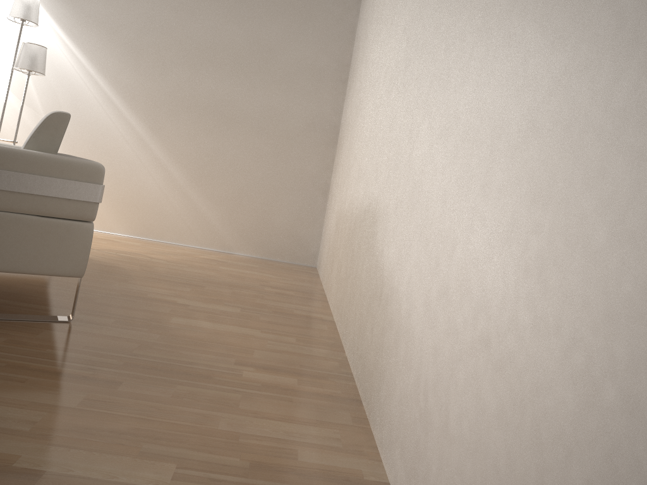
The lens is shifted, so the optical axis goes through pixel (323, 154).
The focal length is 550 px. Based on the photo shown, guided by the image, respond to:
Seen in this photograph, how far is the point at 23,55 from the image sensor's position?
3.87 meters

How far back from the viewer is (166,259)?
367cm

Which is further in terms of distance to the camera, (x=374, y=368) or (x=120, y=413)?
(x=374, y=368)

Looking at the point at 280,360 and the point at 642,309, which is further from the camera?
the point at 280,360

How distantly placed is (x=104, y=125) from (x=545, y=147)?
4330 mm

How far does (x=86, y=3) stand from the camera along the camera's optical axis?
15.0 ft

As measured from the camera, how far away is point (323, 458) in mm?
1275

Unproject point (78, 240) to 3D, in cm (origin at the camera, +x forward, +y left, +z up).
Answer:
(185, 82, -29)

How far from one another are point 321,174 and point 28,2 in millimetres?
2527

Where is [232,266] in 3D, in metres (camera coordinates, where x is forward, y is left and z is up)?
(3.84, 0.63, -0.78)

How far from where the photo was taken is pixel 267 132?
181 inches

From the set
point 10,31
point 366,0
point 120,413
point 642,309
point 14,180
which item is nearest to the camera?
point 642,309

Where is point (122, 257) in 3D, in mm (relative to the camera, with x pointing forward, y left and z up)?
(3452, 1256, -649)

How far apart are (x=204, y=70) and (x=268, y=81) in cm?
54

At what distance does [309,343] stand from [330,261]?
1.26m

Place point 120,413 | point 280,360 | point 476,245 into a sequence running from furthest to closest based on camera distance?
point 280,360 → point 120,413 → point 476,245

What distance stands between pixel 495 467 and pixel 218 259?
11.6 feet

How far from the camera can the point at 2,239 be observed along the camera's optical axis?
1.74 meters

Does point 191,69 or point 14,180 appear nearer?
point 14,180

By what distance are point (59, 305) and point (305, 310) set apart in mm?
1175

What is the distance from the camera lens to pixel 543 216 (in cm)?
71

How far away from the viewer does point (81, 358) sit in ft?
5.38

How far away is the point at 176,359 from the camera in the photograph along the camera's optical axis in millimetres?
1774
